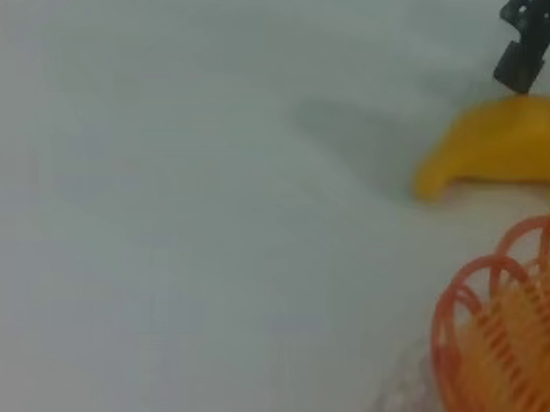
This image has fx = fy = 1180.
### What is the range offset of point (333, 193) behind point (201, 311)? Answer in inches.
3.6

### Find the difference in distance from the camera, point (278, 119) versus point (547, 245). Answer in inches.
7.6

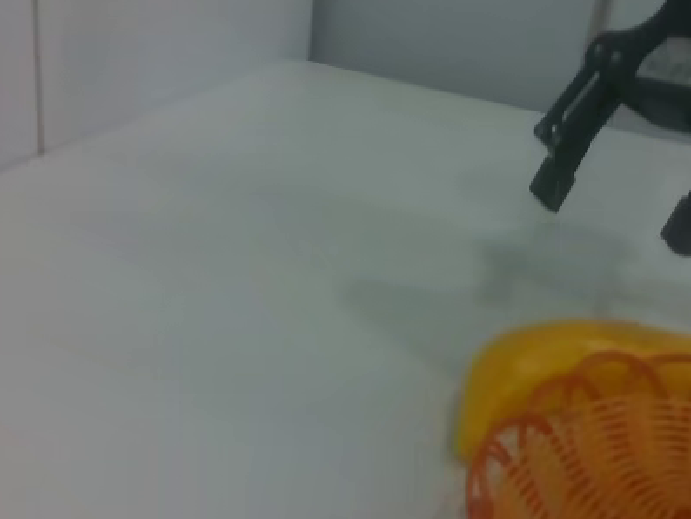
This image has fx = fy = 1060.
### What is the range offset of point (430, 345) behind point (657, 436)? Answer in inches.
5.4

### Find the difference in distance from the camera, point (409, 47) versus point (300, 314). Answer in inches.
18.8

